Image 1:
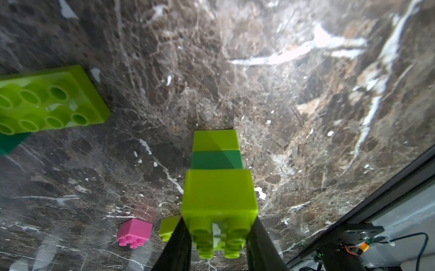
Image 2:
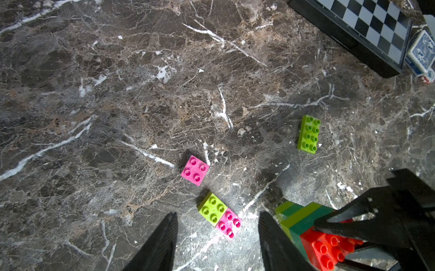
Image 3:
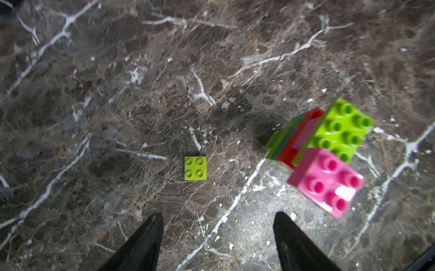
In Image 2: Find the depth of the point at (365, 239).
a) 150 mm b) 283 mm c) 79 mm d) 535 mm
a
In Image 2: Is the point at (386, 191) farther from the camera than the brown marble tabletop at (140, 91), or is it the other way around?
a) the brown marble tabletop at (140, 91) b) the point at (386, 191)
a
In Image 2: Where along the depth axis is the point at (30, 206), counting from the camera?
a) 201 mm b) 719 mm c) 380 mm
a
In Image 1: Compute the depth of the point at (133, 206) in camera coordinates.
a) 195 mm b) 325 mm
a
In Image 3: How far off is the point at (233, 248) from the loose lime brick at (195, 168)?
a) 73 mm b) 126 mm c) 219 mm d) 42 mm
b
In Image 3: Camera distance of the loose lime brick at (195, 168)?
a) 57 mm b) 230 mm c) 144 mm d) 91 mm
b
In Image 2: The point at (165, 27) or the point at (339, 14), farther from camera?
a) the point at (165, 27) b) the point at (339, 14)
b
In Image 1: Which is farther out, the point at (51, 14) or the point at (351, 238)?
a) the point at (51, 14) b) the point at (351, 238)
b
